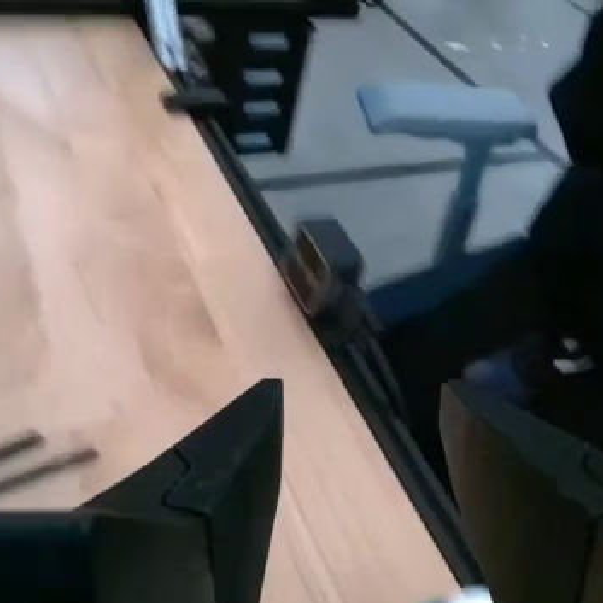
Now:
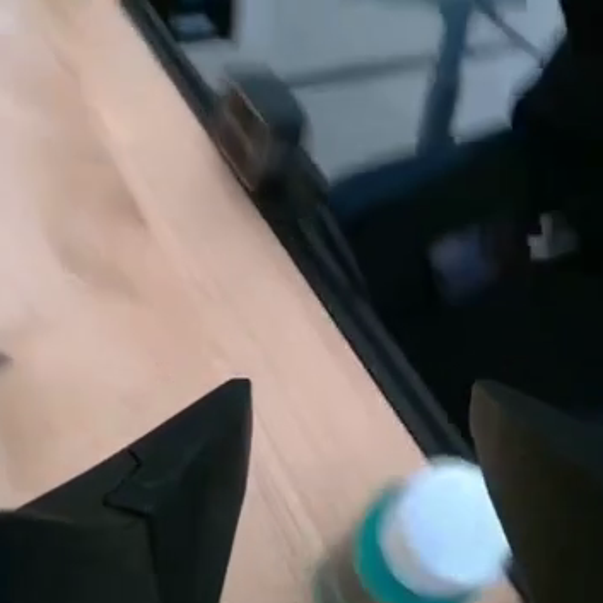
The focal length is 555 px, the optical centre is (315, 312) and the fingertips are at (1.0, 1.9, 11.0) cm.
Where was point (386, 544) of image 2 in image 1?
out of view
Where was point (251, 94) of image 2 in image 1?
[318, 240]
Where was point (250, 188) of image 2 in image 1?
[307, 312]
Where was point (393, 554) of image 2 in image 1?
out of view
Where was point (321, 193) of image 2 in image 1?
[368, 323]
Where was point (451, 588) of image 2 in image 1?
out of view
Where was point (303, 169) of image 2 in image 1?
[356, 304]
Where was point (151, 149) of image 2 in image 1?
[224, 269]
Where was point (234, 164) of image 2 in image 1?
[295, 290]
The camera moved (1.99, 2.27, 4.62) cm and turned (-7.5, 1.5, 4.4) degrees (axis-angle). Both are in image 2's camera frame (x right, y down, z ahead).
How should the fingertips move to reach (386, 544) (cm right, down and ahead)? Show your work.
In image 1: out of view, so can't triangulate
Estimated depth: about 13.2 cm
Right of the camera = (x - centre x) * depth / focal length = (386 - 315) * 13.2 / 555 = 1.7 cm
Down from the camera = (y - centre y) * depth / focal length = (544 - 312) * 13.2 / 555 = 5.5 cm
Offset = (right, down, depth) - fingertips = (1.7, 5.5, 13.2) - (1.0, 1.9, 11.0) = (0.7, 3.6, 2.2) cm
Between the fingers? no
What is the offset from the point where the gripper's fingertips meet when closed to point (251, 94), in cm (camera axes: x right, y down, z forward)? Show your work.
In image 1: (318, 240)
Lens distortion: small
Corrected for the turn = (318, 240) rotated by (7.5, -1.5, -4.4) degrees = (295, 165)
Disparity in y = 165 - 94 = 71 px
Pixels from centre = 165 - 312 = -147 px
Depth = (focal length * move down - pixels from centre * move ahead) / disparity = (555 * 2.27 - (-147) * 4.62) / 71 = (1259.85 - (-679.14)) / 71 = 1938.99 / 71 = 27.3 cm
Right of the camera = (x - centre x) * depth / focal length = (251 - 315) * 27.3 / 555 = -3.1 cm
Down from the camera = (y - centre y) * depth / focal length = (94 - 312) * 27.3 / 555 = -10.7 cm
Offset = (right, down, depth) - fingertips = (-3.1, -10.7, 27.3) - (1.0, 1.9, 11.0) = (-4.1, -12.6, 16.3) cm
Between the fingers? no
